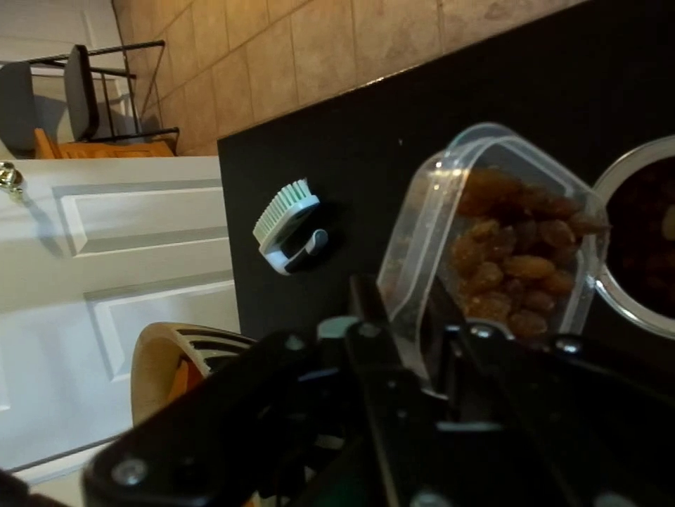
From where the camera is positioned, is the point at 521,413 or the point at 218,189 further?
the point at 218,189

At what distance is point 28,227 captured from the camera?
115.9 centimetres

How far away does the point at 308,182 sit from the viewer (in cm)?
52.4

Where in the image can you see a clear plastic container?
(522, 260)

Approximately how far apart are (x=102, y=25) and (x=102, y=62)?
0.37 metres

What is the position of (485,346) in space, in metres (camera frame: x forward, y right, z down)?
(0.124, 0.035, 0.022)

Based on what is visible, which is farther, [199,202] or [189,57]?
[189,57]

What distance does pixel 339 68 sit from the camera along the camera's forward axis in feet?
5.23

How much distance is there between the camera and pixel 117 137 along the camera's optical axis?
107.13 inches

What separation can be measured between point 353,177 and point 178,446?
0.40 meters

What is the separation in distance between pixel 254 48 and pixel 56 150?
1.05 m

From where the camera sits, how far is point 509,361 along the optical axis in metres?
0.11

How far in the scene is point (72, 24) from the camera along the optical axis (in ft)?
10.19

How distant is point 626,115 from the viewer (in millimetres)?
294

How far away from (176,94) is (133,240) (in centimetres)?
159.6

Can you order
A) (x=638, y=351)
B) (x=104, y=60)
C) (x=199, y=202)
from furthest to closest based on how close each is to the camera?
(x=104, y=60), (x=199, y=202), (x=638, y=351)

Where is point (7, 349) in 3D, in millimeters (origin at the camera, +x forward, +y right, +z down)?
(995, -666, 194)

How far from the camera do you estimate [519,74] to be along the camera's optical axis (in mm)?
339
